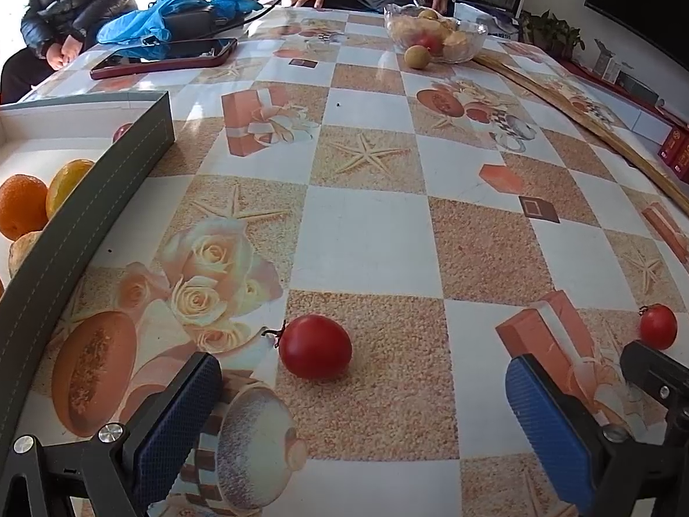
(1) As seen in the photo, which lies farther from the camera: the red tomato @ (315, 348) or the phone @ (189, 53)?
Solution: The phone.
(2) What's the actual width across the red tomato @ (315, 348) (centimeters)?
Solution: 2.3 cm.
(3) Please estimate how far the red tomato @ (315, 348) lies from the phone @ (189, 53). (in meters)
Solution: 0.339 m.
